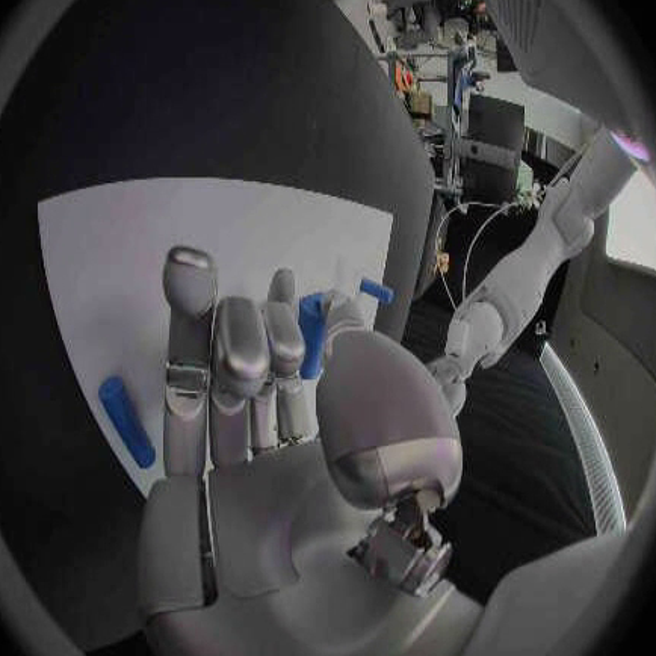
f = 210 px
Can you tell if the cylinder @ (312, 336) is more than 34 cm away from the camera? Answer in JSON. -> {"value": false}
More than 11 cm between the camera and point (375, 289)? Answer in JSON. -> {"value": true}
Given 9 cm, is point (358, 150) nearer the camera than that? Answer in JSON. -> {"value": false}
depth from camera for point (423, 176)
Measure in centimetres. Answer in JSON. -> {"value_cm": 42.4}
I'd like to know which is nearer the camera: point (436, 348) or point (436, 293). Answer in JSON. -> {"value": "point (436, 348)"}
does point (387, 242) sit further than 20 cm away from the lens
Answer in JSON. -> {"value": true}
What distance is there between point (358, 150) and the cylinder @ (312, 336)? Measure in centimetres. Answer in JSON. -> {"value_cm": 17.0}
